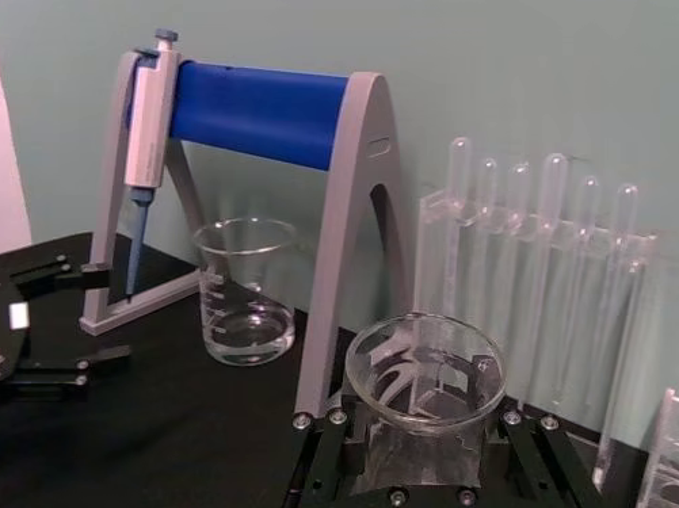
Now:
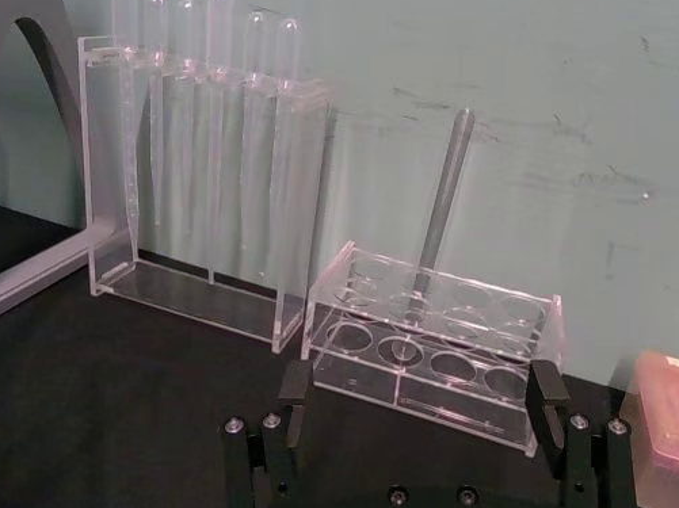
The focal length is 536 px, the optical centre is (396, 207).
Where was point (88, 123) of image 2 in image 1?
[421, 269]
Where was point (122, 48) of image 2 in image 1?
[451, 202]
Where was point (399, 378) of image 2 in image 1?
out of view
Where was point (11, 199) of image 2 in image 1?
hidden
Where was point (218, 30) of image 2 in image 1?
[551, 192]
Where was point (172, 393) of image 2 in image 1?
out of view
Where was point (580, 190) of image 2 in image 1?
out of view
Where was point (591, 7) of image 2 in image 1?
out of view
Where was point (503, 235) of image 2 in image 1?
out of view
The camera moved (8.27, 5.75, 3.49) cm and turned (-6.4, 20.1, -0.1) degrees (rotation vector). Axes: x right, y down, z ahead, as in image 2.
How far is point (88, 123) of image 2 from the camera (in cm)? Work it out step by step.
In image 1: (421, 269)
Lens distortion: small
Without the rotation = (421, 269) rotated by (6.4, -20.1, 0.1) degrees = (228, 210)
Shift in x = 228 − 88 = 140 px
Pixels from centre = 228 − 396 = -168 px
Depth = (focal length × move right − pixels from centre × move ahead) ÷ shift = (536 × 8.27 − (-168) × 3.49) ÷ 140 = (4432.72 − (-586.32)) ÷ 140 = 5019.04 ÷ 140 = 35.9 cm
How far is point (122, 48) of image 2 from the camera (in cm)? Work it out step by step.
In image 1: (451, 202)
Lens distortion: small
Without the rotation = (451, 202) rotated by (6.4, -20.1, 0.1) degrees = (260, 140)
Shift in x = 260 − 122 = 138 px
Pixels from centre = 260 − 396 = -136 px
Depth = (focal length × move right − pixels from centre × move ahead) ÷ shift = (536 × 8.27 − (-136) × 3.49) ÷ 138 = (4432.72 − (-474.64)) ÷ 138 = 4907.36 ÷ 138 = 35.6 cm
